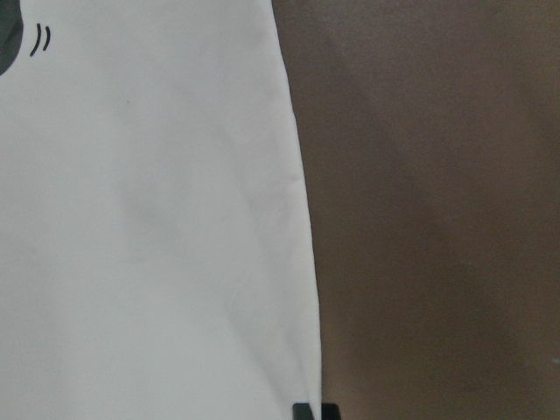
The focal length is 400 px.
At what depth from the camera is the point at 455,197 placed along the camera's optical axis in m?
0.203

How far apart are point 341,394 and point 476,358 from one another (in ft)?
0.224

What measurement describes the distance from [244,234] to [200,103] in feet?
0.263

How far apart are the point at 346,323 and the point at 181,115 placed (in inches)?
5.82

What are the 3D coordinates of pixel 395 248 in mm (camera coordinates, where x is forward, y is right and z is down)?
(207, 59, 20)

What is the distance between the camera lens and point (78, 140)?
0.248m

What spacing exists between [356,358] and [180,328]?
0.097 meters

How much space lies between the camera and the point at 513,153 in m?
0.199

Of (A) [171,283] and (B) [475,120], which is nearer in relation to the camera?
(B) [475,120]

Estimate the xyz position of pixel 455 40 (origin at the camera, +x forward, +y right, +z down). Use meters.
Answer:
(0.208, 0.090, -0.087)

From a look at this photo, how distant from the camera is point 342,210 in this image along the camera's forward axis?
214 mm

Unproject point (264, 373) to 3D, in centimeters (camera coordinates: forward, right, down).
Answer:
(20.6, -0.8, 8.4)

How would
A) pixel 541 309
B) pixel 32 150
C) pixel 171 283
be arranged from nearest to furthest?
1. pixel 541 309
2. pixel 171 283
3. pixel 32 150

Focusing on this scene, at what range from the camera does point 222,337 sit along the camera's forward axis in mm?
218

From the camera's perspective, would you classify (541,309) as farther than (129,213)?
No

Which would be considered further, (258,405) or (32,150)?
(32,150)

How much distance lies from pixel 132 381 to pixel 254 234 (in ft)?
0.360

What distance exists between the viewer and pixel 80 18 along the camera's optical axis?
0.834 feet

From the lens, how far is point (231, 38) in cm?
23.2

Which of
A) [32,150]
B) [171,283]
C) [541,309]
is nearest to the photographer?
[541,309]

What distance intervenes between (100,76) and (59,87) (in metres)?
0.029

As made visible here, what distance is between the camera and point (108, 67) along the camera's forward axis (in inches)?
9.74

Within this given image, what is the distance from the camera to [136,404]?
0.228m
